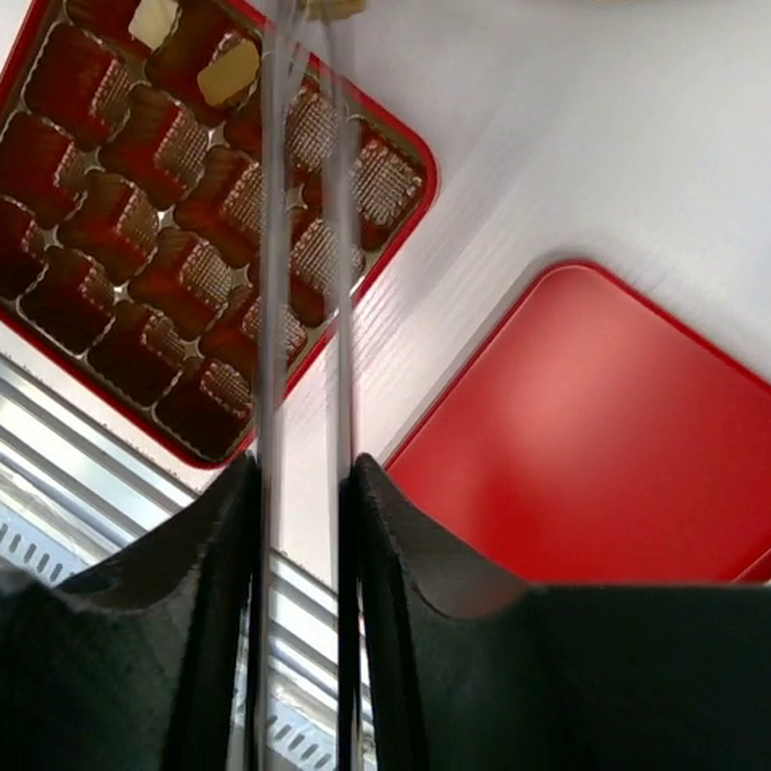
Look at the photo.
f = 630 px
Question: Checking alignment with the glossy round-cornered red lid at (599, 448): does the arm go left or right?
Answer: right

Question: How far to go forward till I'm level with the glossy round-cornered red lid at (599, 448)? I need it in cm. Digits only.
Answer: 9.7

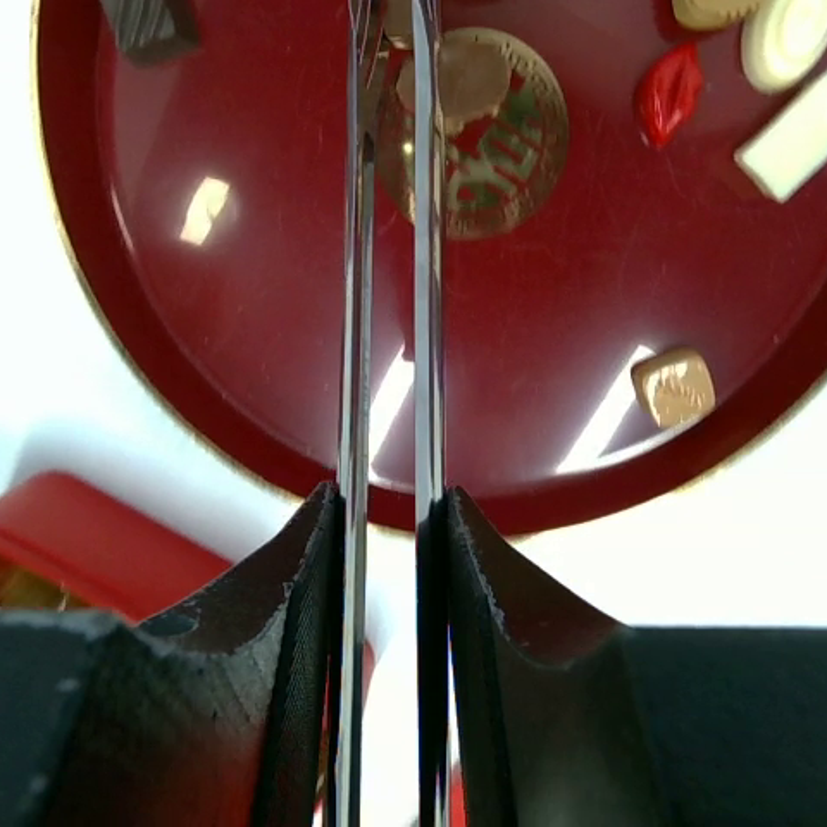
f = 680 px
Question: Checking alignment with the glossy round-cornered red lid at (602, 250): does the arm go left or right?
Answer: right

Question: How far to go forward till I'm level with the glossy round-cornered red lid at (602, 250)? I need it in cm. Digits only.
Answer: 12.3

